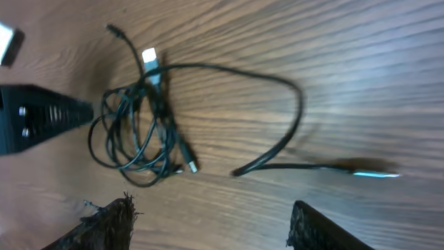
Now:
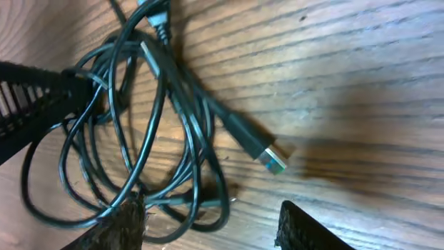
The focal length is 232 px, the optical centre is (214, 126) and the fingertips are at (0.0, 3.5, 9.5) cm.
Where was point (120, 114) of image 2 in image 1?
[134, 120]
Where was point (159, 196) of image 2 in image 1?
[150, 165]
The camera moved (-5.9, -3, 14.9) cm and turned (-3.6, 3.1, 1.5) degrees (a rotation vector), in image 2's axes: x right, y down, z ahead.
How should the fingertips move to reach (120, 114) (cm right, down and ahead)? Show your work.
Same point in image 1: (134, 120)
Lens distortion: small
With the camera's turn undone = (134, 120) rotated by (3.6, -3.1, -1.5) degrees = (119, 107)
Disparity in y = 107 - 114 = -7 px, too small to triangulate
Depth ≈ 17.5 cm
Right of the camera = (x - centre x) * depth / focal length = (120 - 214) * 17.5 / 232 = -7.1 cm
Down from the camera = (y - centre y) * depth / focal length = (114 - 126) * 17.5 / 232 = -0.9 cm
Offset = (right, down, depth) - fingertips = (-7.1, -0.9, 17.5) - (0.0, 3.5, 9.5) = (-7.1, -4.4, 8.0) cm
Between the fingers? no
